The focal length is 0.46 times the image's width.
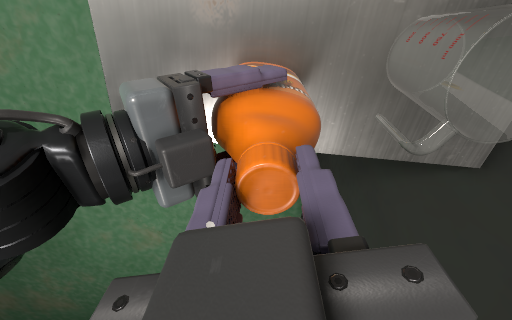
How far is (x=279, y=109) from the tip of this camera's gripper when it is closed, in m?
0.057

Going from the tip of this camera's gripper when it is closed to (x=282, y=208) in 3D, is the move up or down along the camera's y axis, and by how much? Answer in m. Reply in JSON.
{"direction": "down", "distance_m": 0.023}

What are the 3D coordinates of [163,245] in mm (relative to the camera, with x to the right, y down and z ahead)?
(-716, 662, 1889)

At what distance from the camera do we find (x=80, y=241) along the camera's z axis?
1.887m

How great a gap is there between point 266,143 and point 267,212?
4.2 cm

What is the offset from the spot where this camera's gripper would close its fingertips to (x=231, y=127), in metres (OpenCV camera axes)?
(-0.026, -0.031, 0.024)

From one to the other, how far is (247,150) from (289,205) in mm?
42

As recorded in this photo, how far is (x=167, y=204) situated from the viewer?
19.7 centimetres

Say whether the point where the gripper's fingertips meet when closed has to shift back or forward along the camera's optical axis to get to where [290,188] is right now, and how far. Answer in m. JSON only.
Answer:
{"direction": "back", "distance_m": 0.019}

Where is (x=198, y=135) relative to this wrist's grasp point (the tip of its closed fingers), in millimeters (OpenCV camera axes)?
(-48, -24, 12)

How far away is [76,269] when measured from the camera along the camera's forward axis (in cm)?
206.6

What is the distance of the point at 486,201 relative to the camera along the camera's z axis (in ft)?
1.332

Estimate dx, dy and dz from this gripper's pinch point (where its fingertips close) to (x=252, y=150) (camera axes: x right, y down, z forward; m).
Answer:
(-0.009, -0.012, -0.012)

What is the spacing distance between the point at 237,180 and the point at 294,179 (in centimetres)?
3.2

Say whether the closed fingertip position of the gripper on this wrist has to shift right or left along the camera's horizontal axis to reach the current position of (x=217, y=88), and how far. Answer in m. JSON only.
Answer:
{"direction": "left", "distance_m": 0.037}

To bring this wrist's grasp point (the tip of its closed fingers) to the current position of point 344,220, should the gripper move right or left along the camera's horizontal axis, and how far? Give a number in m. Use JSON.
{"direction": "right", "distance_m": 0.026}

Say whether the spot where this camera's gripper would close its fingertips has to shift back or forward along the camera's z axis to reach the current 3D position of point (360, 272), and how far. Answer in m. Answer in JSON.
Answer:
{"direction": "back", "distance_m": 0.095}

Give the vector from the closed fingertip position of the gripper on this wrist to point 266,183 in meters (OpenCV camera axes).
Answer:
(-0.001, 0.007, -0.020)

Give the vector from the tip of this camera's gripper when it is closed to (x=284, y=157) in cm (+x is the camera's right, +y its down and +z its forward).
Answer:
(0.9, -0.8, -1.8)

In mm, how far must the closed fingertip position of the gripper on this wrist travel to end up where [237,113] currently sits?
55
